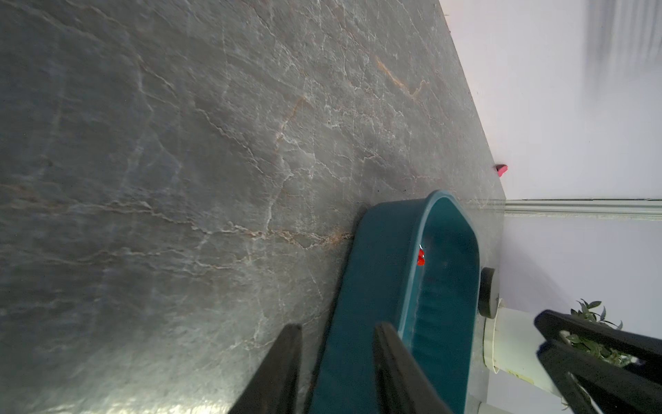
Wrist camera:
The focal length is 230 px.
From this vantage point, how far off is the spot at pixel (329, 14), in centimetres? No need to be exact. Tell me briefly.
The spot at pixel (329, 14) sits 18 centimetres from the camera.
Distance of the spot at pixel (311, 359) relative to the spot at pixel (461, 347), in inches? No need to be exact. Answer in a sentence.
The real-world distance between the spot at pixel (461, 347) and the spot at pixel (311, 359) is approximately 7 inches.
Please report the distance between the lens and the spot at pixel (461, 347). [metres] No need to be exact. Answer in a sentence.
Looking through the camera, the spot at pixel (461, 347) is about 0.24 metres away.
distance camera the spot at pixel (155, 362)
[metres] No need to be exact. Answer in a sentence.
The spot at pixel (155, 362) lies at roughly 0.11 metres from the camera.
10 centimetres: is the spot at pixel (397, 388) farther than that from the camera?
no
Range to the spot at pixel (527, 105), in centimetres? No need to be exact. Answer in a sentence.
From the lens, the spot at pixel (527, 105) is about 47 centimetres away.
